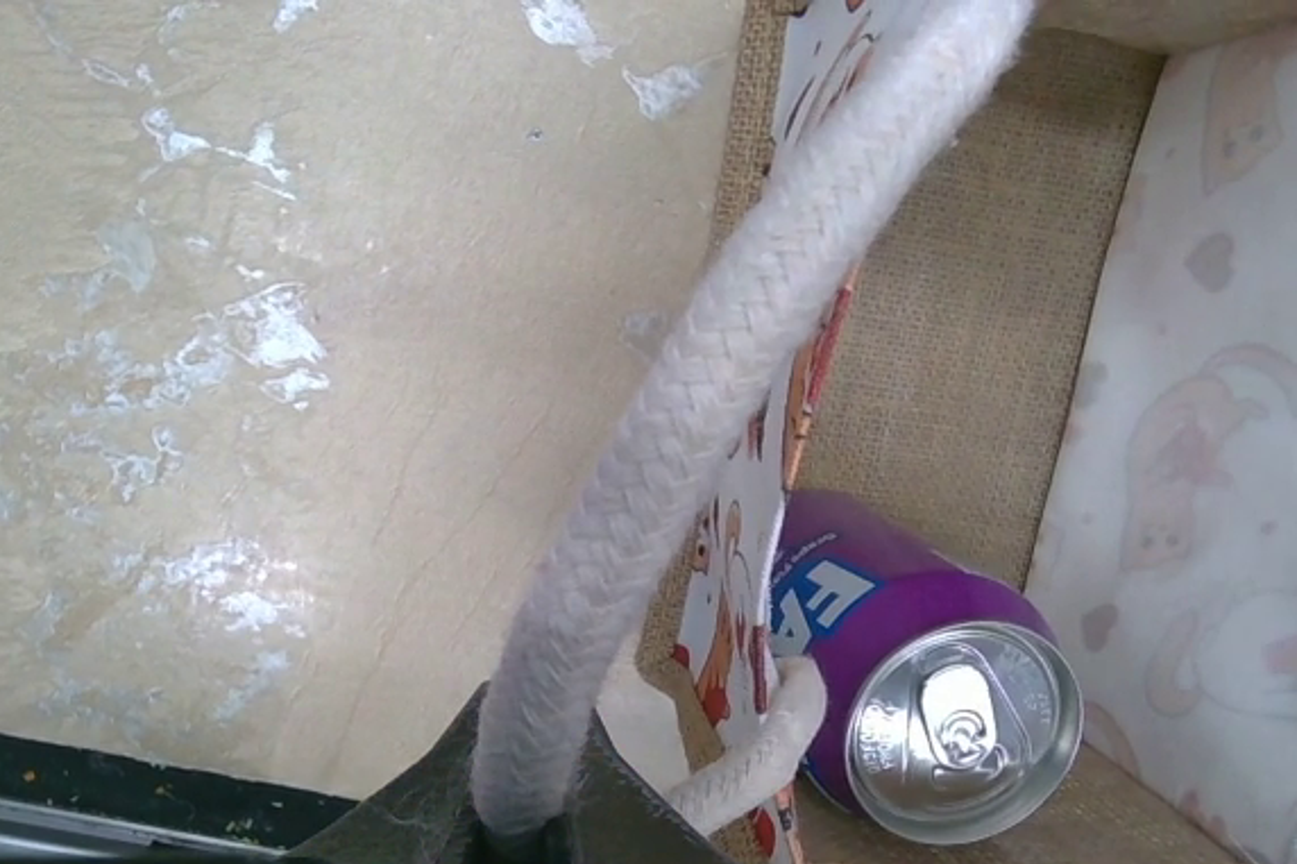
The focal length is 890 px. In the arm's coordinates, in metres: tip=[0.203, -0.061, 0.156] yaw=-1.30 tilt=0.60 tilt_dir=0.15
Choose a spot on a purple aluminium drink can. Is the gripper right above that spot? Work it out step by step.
Purple aluminium drink can: pixel (946, 738)
Spot straight below the gripper: (515, 525)
Gap right in the image: about 0.089 m
Gap up in the image: about -0.024 m
Image right, in the arm's axes = (cos(yaw), sin(yaw)) = (cos(-1.30), sin(-1.30)) = (0.267, -0.964)
Image up, in the arm's axes = (-sin(yaw), cos(yaw)) = (0.964, 0.267)
Move = gap right * image right + gap up * image up = 0.089 * (0.267, -0.964) + (-0.024) * (0.964, 0.267) = (0.001, -0.092) m
Target = tip + move = (0.203, -0.061) + (0.001, -0.092) = (0.204, -0.153) m
Length of the move = sqrt(0.001^2 + (-0.092)^2) = 0.092 m
Lined up (within 0.02 m)? 0.092 >= 0.02, so no
